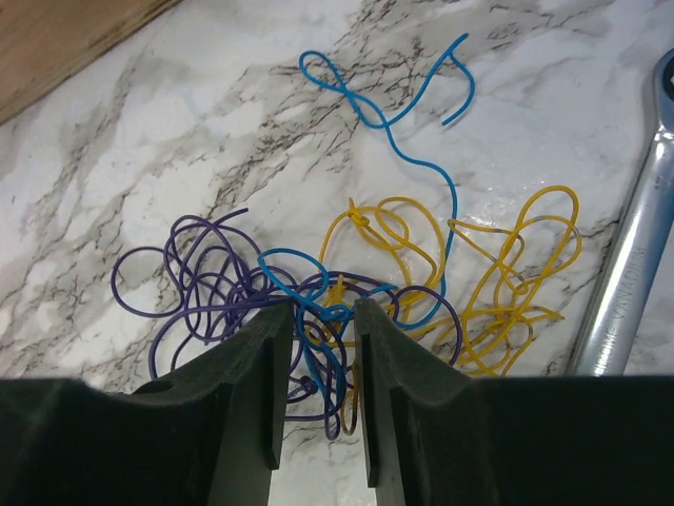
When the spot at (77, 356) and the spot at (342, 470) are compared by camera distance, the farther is the spot at (77, 356).
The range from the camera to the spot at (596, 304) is 17 centimetres.
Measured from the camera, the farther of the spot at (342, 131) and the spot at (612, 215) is the spot at (342, 131).
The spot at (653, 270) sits 16 centimetres from the camera.
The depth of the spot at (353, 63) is 21 centimetres.
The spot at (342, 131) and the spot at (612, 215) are 13 centimetres apart.
